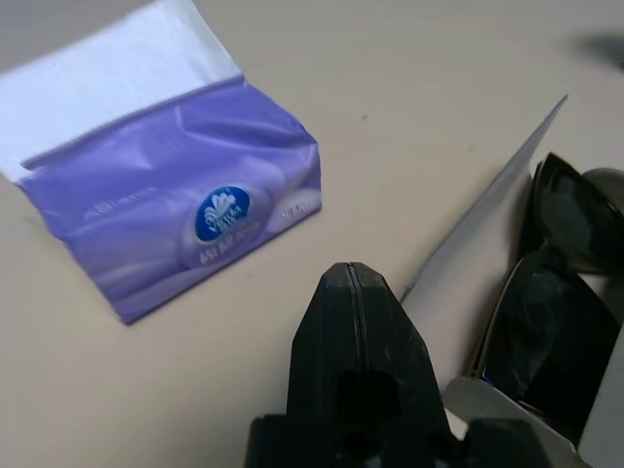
Estimate how far from the lens the white tissue is. Report lengths in centimetres. Answer: Approx. 17.2 cm
How long is the round blue-and-white logo at its longest point, in centimetres? Answer: Approx. 2.7 cm
What distance is there between the round blue-and-white logo seen at (224, 207) and the white tissue seen at (159, 54), in centimetres? Answer: Approx. 7.8 cm
